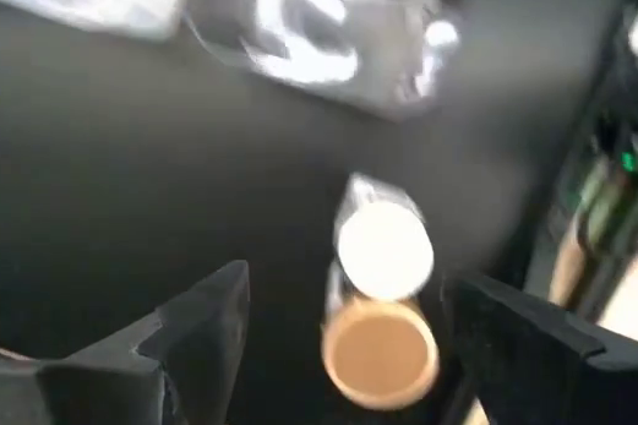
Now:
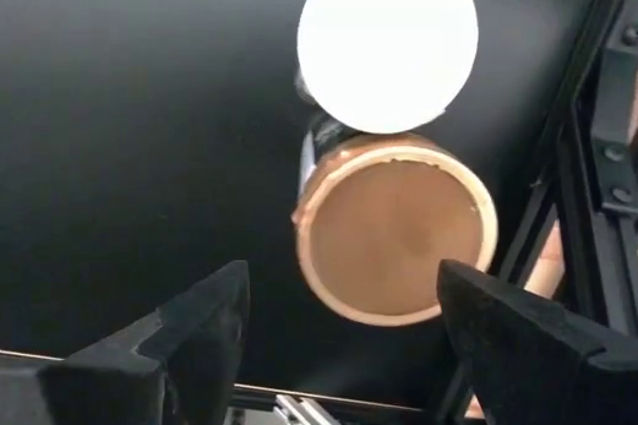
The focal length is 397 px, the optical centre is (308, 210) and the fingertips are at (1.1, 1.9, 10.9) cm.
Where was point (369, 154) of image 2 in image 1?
[373, 312]
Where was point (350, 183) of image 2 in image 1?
[362, 325]
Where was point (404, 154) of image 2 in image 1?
[391, 313]
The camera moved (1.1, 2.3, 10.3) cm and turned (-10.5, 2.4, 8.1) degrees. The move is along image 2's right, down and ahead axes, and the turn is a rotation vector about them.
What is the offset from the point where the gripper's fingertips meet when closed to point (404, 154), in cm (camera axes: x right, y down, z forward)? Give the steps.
Same point in image 1: (391, 313)
Lens distortion: small
With the camera's turn undone = (391, 313) rotated by (10.5, -2.4, -8.1) degrees = (380, 227)
Parallax in y = 227 - 154 = 73 px
Pixels from centre = 227 - 210 = 17 px
Depth = (focal length * move down - pixels from centre * move ahead) / parallax = (397 * 2.3 - 17 * 10.3) / 73 = (913.1 - 175.1) / 73 = 738 / 73 = 10.1 cm
Right of the camera = (x - centre x) * depth / focal length = (404 - 308) * 10.1 / 397 = 2.4 cm
Down from the camera = (y - centre y) * depth / focal length = (154 - 210) * 10.1 / 397 = -1.4 cm
Offset = (right, down, depth) - fingertips = (2.4, -1.4, 10.1) - (1.1, 1.9, 10.9) = (1.3, -3.3, -0.8) cm
Would closing now pinch that exact spot? no
